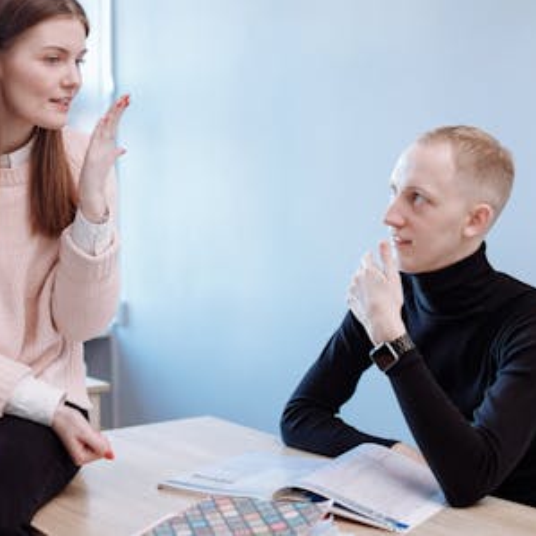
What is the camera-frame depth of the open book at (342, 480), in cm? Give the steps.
Edge pixels: (169, 477), (420, 524)
True size across the line of sight: about 34.9 cm
Apparent size = sqrt((420 - 169)^2 + (524 - 477)^2) = 255 px
Focal length: about 940 px
Distance = focal length * true size / apparent size = 940 * 34.9 / 255 = 128.7 cm
